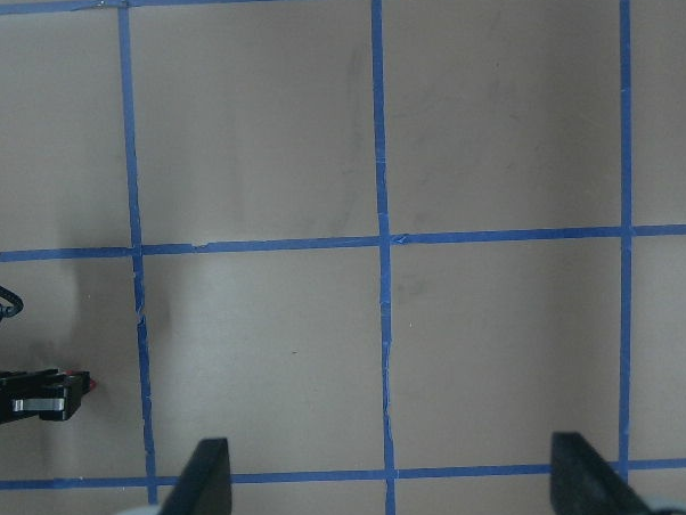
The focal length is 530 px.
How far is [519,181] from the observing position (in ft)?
1.69

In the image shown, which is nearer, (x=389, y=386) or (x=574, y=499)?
(x=574, y=499)

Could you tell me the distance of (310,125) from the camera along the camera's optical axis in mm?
513

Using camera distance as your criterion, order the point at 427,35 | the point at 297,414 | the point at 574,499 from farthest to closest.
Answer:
the point at 297,414, the point at 427,35, the point at 574,499

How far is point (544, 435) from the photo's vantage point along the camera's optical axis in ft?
1.76

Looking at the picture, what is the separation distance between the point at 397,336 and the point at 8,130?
1.416ft

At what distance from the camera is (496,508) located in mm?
543

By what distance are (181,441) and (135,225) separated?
0.737 feet

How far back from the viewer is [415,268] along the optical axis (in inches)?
20.61

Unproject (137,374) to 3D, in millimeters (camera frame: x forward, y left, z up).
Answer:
(535, 208, -118)

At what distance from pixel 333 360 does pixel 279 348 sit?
0.06 m

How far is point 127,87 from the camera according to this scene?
1.679 ft

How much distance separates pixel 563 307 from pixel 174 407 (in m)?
0.40

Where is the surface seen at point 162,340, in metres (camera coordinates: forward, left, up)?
(0.532, 0.181, -0.083)

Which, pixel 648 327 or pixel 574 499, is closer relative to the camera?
pixel 574 499

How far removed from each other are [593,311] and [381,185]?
9.68 inches

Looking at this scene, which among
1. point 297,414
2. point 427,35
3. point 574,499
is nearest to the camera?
point 574,499

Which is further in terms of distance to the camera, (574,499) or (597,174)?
(597,174)

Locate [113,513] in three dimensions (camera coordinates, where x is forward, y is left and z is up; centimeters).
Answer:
(54.8, 23.8, -26.6)

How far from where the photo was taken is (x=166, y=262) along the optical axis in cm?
52.6

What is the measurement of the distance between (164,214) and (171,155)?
0.06 m

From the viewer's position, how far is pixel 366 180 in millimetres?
517

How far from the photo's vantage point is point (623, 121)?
508 millimetres
